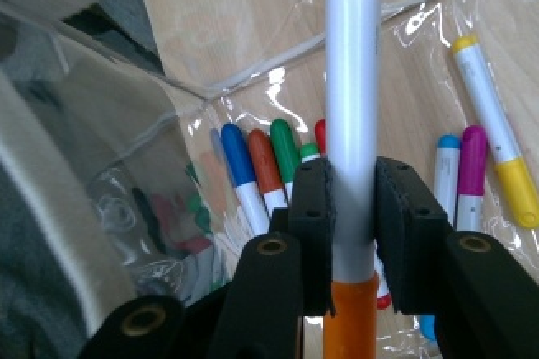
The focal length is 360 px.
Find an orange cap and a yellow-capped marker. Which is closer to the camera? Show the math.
Orange cap: pixel (261, 153), depth ≈ 25.1 cm
Yellow-capped marker: pixel (523, 201), depth ≈ 22.7 cm
Comparison: 22.7 < 25.1
Closer to the camera: yellow-capped marker
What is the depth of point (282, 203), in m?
0.249
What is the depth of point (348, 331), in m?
0.105
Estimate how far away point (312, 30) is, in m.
0.266
